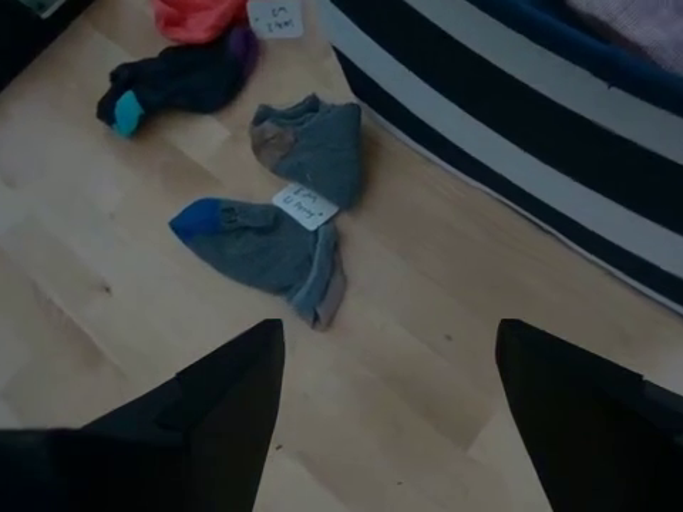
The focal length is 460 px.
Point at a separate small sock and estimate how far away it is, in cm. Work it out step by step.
Position in the image: (188, 80)
Opposite edges: (96, 109), (255, 59)
Apparent size = sqrt((255 - 96)^2 + (109 - 59)^2) = 167 px
True size: about 15.7 cm
Distance from the camera = focal length * true size / apparent size = 460 * 15.7 / 167 = 43.2 cm
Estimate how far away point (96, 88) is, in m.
0.45
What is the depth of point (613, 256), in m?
0.31
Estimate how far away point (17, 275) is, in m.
0.41
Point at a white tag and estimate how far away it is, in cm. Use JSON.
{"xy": [302, 204], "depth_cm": 38.7}
